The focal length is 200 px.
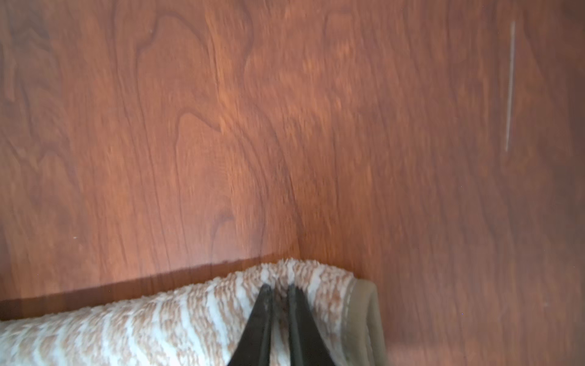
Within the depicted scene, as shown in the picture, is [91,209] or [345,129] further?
[91,209]

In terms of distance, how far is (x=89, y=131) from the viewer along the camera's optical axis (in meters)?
0.113

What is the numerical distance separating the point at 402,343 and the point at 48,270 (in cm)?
19.8

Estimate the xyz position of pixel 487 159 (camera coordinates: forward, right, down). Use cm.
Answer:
(8.6, 8.5, -0.8)

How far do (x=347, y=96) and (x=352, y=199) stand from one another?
0.044 m

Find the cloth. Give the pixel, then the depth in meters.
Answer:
(158, 323), 0.101 meters

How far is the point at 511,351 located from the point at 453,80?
0.111 metres

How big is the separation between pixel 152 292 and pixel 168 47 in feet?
0.396

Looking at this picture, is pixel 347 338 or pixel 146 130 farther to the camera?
pixel 146 130

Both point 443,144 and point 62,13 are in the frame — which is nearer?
point 443,144

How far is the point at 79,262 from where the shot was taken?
11.8cm

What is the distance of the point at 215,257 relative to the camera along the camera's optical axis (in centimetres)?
10.5

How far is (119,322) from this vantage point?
105 millimetres

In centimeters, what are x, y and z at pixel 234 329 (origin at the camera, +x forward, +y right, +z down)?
(9.4, -2.3, 6.4)

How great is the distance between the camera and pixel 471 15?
83 millimetres

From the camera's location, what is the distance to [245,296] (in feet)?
0.311

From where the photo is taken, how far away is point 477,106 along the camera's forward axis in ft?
0.279

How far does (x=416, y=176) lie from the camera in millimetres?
90
